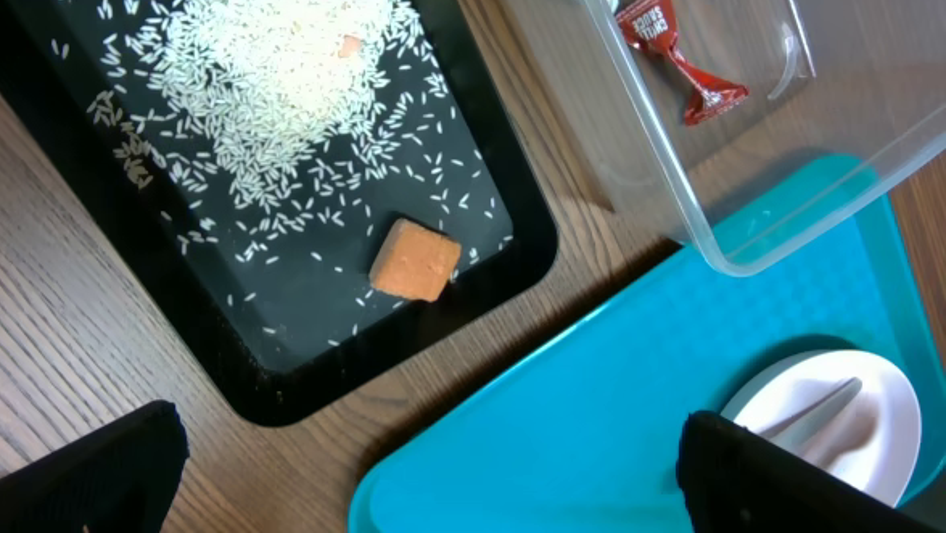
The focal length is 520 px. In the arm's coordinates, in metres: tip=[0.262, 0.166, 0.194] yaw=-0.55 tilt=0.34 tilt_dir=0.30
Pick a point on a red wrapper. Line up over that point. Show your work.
Red wrapper: pixel (647, 20)
Going straight down, the gripper lands at: (348, 234)
Offset right in the picture ≈ 0.159 m
Offset up in the picture ≈ 0.116 m
Picture right, in the arm's axes = (cos(yaw), sin(yaw)) = (cos(-0.55), sin(-0.55)) = (0.853, -0.523)
Picture up, in the arm's axes = (-sin(yaw), cos(yaw)) = (0.523, 0.853)
Move = offset right × picture right + offset up × picture up = 0.159 × (0.853, -0.523) + 0.116 × (0.523, 0.853) = (0.196, 0.016) m
Goal = tip + move = (0.262, 0.166) + (0.196, 0.016) = (0.458, 0.182) m
Length of the move = √(0.196² + 0.016²) = 0.197 m
Lined up already (within 0.02 m)? 0.197 ≥ 0.02, so no
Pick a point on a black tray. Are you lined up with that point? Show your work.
Black tray: pixel (290, 347)
Going straight down, the gripper lands at: (348, 234)
Offset right in the picture ≈ -0.034 m
Offset up in the picture ≈ -0.064 m
Picture right, in the arm's axes = (cos(yaw), sin(yaw)) = (cos(-0.55), sin(-0.55)) = (0.853, -0.523)
Picture up, in the arm's axes = (-sin(yaw), cos(yaw)) = (0.523, 0.853)
Move = offset right × picture right + offset up × picture up = -0.034 × (0.853, -0.523) + (-0.064) × (0.523, 0.853) = (-0.062, -0.037) m
Goal = tip + move = (0.262, 0.166) + (-0.062, -0.037) = (0.200, 0.129) m
Length of the move = √((-0.062)² + (-0.037)²) = 0.072 m
Lined up (within 0.02 m)? 0.072 ≥ 0.02, so no
